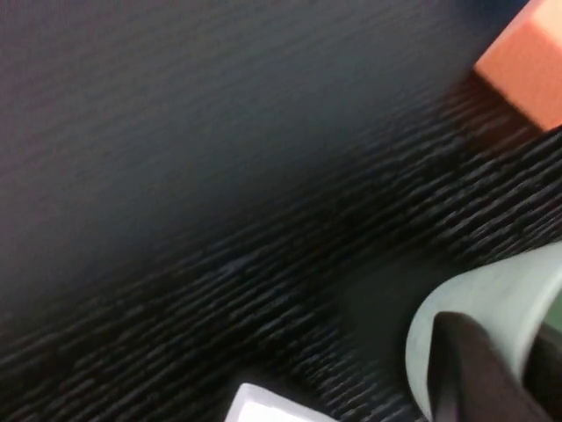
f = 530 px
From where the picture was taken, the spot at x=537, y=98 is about 20.5 cm away.
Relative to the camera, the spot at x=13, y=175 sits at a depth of 19.5 cm.
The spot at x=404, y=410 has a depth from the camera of 19.4 cm.
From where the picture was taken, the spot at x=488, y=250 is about 20.7 cm away.
